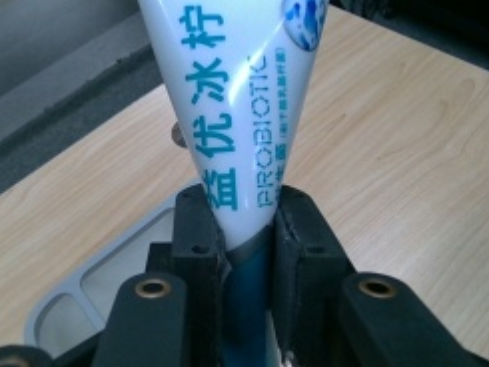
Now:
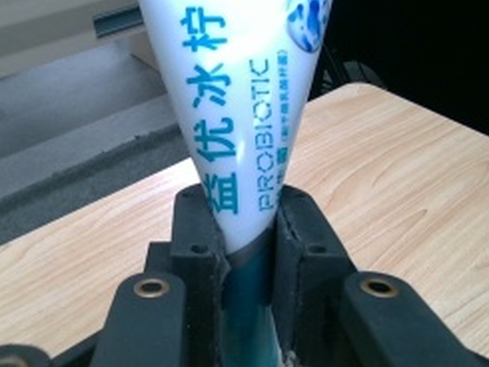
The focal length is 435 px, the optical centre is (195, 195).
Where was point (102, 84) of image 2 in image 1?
[76, 9]
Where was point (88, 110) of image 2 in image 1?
[67, 39]
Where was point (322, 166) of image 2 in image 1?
hidden
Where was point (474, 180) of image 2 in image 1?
[388, 81]
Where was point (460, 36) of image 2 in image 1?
out of view
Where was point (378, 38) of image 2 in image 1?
out of view
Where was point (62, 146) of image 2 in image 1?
[48, 80]
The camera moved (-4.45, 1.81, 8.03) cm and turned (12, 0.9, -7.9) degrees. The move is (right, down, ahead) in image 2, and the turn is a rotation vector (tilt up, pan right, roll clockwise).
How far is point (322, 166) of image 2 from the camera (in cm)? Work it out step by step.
In image 1: hidden, so can't triangulate
Depth ≈ 40.1 cm
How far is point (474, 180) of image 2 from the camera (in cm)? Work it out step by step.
In image 1: (388, 81)
Lens distortion: small
With the camera's turn undone = (388, 81) rotated by (-12, -0.9, 7.9) degrees = (382, 201)
Shift in x = 382 - 474 = -92 px
Pixels from centre = 382 - 195 = 187 px
Depth = (focal length · move right - pixels from centre · move ahead) / shift = (435 · (-4.45) - 187 · 8.03) / (-92) = (-1935.75 - 1501.61) / (-92) = -3437.36 / (-92) = 37.4 cm
